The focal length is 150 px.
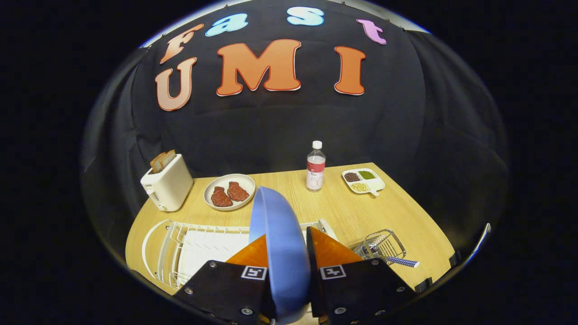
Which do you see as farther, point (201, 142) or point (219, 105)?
point (201, 142)

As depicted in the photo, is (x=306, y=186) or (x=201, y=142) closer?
(x=306, y=186)

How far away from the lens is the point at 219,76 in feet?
1.45

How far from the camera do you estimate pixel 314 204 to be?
0.45m

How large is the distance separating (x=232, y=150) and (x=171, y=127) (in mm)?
386

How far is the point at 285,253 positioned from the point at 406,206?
0.51m

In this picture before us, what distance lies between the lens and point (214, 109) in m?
0.53

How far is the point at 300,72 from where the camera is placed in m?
0.48

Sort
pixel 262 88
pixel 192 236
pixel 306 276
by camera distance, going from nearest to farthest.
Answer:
pixel 306 276, pixel 192 236, pixel 262 88

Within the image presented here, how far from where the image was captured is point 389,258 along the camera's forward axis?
0.610 ft

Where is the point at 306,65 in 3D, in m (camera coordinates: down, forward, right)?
(-0.482, 0.460, 0.054)

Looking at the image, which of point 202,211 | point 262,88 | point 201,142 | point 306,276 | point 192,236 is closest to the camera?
point 306,276

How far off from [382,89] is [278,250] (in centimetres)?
81.0

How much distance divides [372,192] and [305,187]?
24.6 cm

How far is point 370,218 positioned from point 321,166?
24.0 centimetres

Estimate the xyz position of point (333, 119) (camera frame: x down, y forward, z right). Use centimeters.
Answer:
(-24.9, 60.9, 17.8)

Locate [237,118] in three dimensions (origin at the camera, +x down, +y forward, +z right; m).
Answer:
(-0.243, 0.566, -0.240)

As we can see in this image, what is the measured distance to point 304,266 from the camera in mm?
73

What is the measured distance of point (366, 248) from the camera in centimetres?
21.6

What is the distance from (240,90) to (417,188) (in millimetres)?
1164

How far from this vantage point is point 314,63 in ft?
1.50

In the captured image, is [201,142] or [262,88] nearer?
[262,88]

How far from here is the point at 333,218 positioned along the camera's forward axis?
38.6 centimetres
